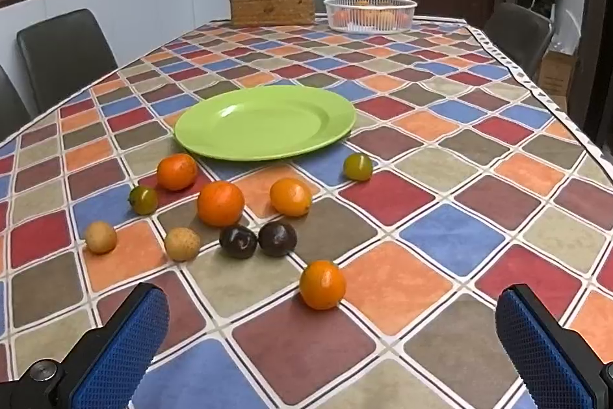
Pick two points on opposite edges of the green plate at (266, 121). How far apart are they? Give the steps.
Real size ≈ 21.7 cm
Edge pixels: (174, 128), (355, 118)
Size in pixels = √((355 - 174)² + (128 - 118)²) = 181 px
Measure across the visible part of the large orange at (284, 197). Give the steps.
Real size ≈ 3.5 cm
Edge pixels: (269, 197), (311, 197)
Size in pixels = 311 - 269 = 42 px
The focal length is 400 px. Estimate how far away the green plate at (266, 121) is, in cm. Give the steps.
Depth = focal length · real size / size in pixels = 400 · 21.7 / 181 = 48.0 cm
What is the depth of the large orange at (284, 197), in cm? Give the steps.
Depth = focal length · real size / size in pixels = 400 · 3.5 / 42 = 33.3 cm
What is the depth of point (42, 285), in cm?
25.0
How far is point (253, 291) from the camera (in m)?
0.262
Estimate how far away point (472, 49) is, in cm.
87.8
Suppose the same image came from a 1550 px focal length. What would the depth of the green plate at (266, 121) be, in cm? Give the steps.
Depth = focal length · real size / size in pixels = 1550 · 21.7 / 181 = 185.8 cm
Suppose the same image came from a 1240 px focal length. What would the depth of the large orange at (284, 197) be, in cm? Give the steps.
Depth = focal length · real size / size in pixels = 1240 · 3.5 / 42 = 103.3 cm
